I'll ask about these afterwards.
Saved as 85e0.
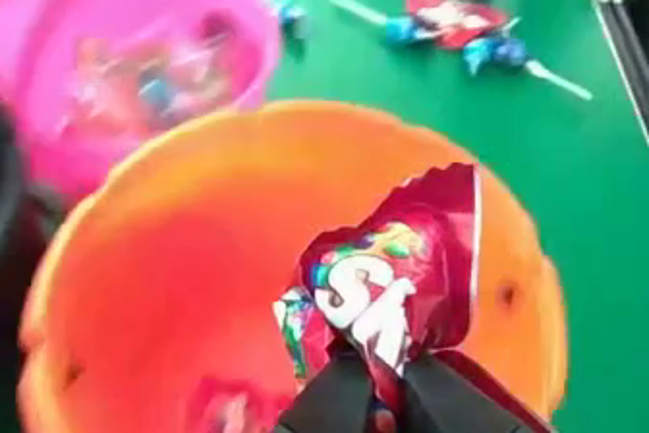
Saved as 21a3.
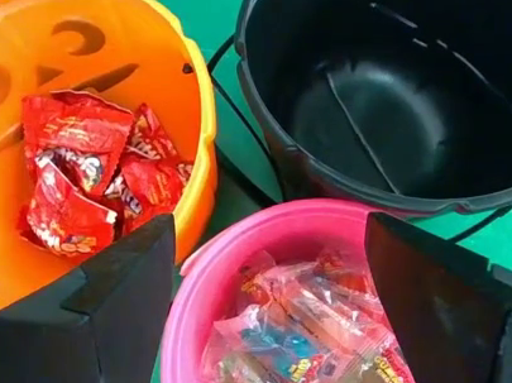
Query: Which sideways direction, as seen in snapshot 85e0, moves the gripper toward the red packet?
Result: right
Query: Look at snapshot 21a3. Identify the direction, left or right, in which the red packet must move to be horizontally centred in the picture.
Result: right
